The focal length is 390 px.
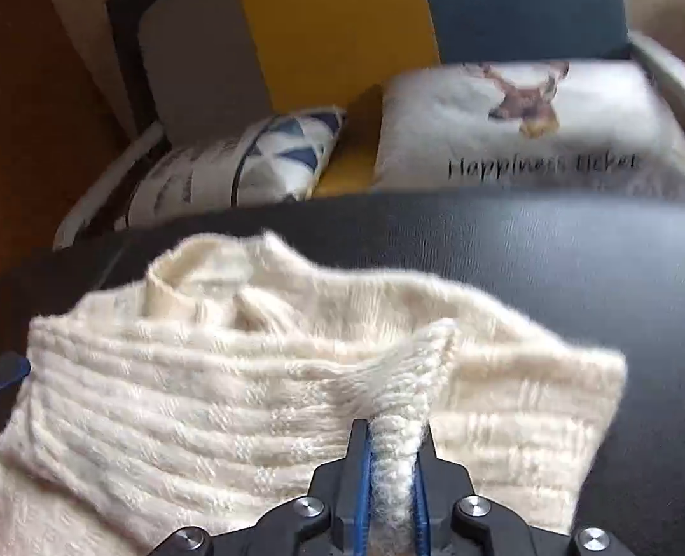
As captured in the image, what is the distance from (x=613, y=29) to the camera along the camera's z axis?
0.483m

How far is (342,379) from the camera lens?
14.8cm

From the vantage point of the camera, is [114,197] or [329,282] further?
[114,197]

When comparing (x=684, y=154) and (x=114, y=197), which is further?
(x=114, y=197)

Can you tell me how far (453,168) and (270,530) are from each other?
523 mm

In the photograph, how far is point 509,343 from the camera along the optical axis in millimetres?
144

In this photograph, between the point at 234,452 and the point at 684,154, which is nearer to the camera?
the point at 234,452

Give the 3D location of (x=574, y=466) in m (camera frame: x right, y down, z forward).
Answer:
(0.078, 0.063, 0.104)

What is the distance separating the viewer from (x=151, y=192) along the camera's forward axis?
716 millimetres

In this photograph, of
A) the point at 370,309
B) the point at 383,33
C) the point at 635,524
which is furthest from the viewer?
the point at 383,33

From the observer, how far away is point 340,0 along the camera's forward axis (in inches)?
24.69

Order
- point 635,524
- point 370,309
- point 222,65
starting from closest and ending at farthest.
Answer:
point 635,524
point 370,309
point 222,65

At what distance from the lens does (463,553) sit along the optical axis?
5.8cm

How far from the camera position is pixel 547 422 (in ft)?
0.380

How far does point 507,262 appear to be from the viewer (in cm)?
21.2

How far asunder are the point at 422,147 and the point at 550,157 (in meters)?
0.180

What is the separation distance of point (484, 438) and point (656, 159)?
1.688 feet

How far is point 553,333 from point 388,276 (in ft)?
0.287

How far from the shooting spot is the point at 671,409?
0.405 feet

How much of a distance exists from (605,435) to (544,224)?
13.8 cm

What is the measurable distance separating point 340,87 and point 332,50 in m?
0.084

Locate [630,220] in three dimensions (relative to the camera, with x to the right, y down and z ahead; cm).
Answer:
(18.3, -4.3, 20.1)

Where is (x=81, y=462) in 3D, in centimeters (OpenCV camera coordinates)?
(-15.1, 9.6, 16.6)
